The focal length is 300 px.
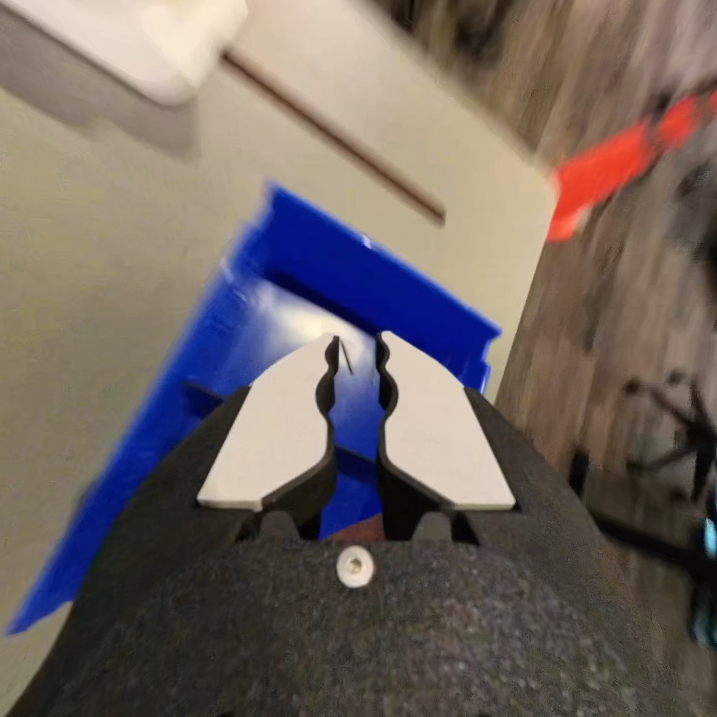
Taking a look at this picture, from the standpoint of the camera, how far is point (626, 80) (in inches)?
70.31

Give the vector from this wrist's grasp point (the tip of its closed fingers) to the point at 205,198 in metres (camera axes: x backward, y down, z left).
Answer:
(-0.139, -0.140, 0.143)

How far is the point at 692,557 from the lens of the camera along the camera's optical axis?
97.2cm

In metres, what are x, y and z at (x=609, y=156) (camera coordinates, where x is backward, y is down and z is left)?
(-1.176, -0.790, -0.982)

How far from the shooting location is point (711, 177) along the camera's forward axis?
203.8 centimetres

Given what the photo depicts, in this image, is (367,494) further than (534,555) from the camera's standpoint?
Yes

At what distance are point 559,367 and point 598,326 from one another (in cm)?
36.3

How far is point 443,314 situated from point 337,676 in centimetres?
25.2

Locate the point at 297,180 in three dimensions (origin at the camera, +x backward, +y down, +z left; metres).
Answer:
(-0.314, -0.186, 0.064)

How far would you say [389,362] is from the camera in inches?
4.13

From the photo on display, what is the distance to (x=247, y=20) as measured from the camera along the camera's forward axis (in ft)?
1.005

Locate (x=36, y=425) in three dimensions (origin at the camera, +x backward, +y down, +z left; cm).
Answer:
(-22.9, 5.1, 24.5)

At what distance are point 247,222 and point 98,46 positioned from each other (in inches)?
7.09

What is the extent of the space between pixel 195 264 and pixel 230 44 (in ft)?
0.753

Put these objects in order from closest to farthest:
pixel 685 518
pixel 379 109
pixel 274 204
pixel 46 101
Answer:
pixel 274 204 → pixel 46 101 → pixel 379 109 → pixel 685 518

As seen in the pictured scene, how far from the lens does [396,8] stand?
125.6 cm

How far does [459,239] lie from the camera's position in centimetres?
38.1

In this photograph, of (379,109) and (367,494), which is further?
(379,109)

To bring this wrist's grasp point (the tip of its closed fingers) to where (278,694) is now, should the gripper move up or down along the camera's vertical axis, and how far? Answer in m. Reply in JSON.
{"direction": "down", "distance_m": 0.051}

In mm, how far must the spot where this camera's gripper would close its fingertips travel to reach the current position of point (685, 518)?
2429

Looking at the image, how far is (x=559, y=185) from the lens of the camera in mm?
1336

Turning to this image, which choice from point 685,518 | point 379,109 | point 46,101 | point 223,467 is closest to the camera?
point 223,467

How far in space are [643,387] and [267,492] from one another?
2.154m

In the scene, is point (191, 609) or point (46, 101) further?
point (46, 101)

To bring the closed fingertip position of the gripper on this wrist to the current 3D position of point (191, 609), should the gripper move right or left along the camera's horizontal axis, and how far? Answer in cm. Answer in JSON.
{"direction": "left", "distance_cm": 2.4}

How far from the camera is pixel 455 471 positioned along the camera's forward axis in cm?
6.9

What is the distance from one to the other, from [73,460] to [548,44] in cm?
249.9
